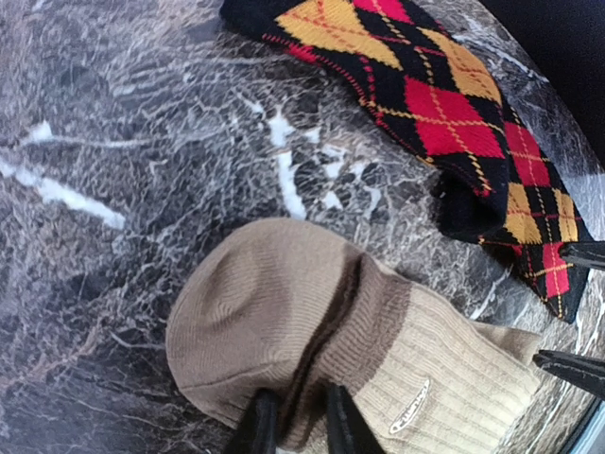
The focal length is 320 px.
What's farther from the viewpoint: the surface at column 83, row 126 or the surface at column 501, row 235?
the surface at column 501, row 235

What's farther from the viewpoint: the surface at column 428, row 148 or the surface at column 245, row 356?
the surface at column 428, row 148

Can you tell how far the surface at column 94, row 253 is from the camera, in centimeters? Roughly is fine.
approx. 8 cm

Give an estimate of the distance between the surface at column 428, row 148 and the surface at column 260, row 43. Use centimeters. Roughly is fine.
approx. 7 cm

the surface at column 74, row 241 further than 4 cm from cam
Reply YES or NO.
YES

